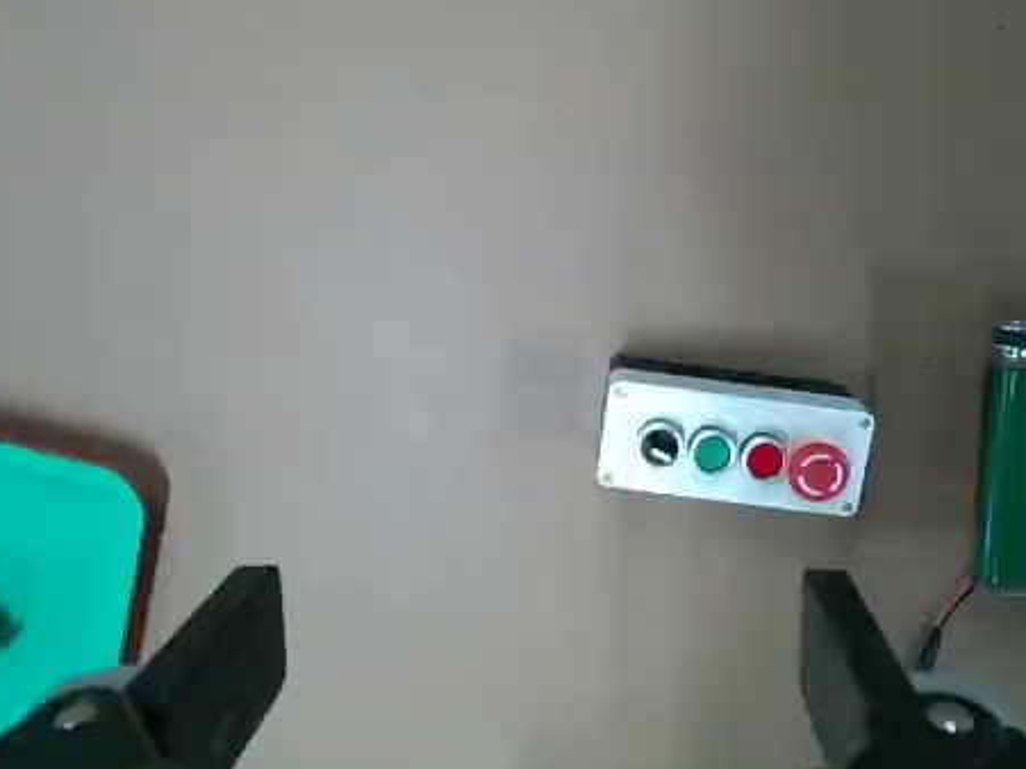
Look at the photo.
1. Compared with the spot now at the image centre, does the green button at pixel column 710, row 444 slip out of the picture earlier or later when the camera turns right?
later
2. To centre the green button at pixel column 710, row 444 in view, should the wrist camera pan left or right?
right
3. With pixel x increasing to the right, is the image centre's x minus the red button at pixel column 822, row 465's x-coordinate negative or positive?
negative
